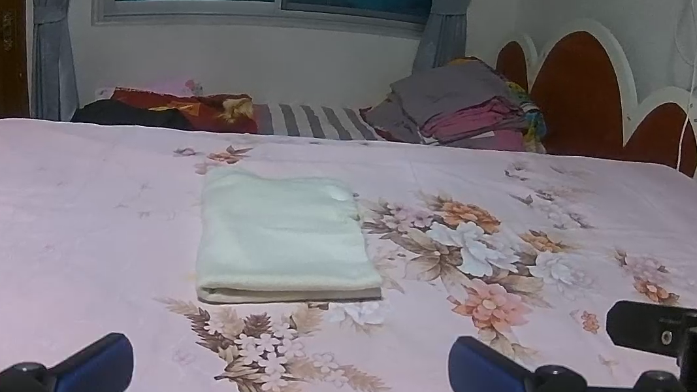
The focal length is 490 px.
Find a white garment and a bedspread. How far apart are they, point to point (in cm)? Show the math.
White garment: at (277, 241), depth ≈ 50.9 cm
Bedspread: at (27, 241), depth ≈ 49.3 cm
Difference in the image plane ≈ 28.6 cm
Depth difference = 50.9 − 49.3 = 1.6 cm
Distance = √(difference in the image plane² + depth difference²) = √(28.6² + 1.6²) = 28.6 cm
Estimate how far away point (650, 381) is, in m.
0.075
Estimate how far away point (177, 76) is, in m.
2.178
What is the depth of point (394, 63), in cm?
227.8
